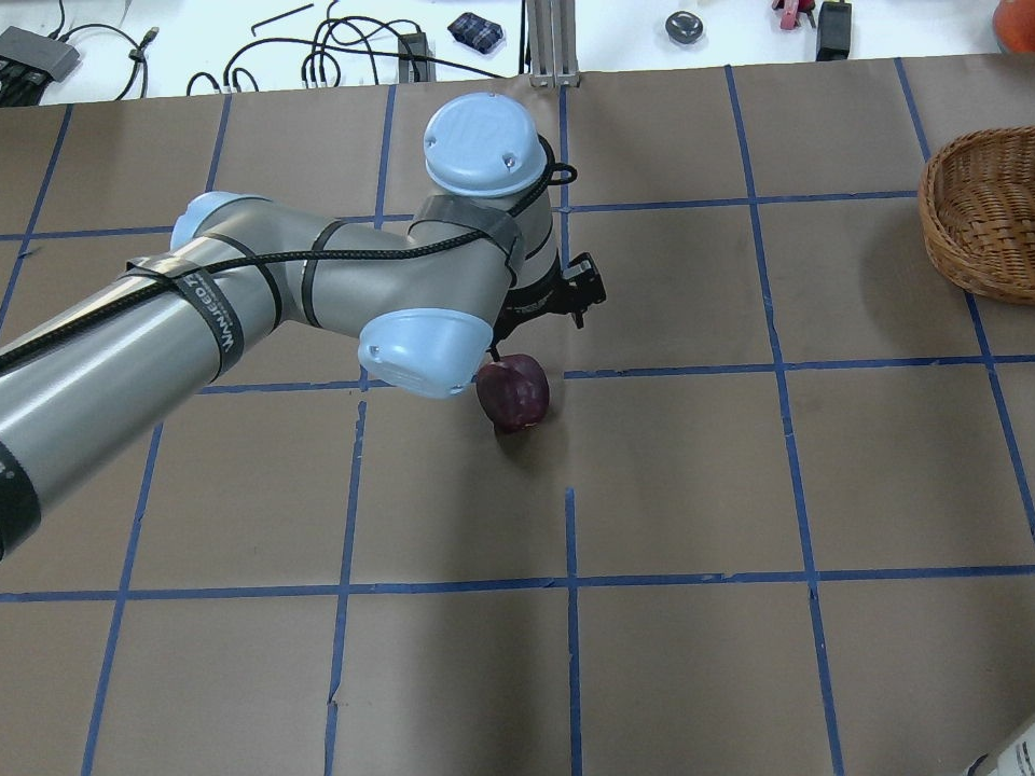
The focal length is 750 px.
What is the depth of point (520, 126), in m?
0.475
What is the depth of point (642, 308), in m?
0.912
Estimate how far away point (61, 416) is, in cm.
34.6
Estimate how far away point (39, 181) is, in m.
1.052
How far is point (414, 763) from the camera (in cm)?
72.1
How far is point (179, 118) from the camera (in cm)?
109.2
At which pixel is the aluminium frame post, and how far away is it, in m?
(550, 24), 0.972 m
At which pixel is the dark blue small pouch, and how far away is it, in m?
(477, 32), 1.208 m
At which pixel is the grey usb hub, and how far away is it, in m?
(53, 59), 1.229 m
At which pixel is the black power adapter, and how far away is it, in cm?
(832, 38), 115.2 cm
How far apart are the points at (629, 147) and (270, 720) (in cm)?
80.8
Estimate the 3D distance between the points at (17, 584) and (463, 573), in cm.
48.7
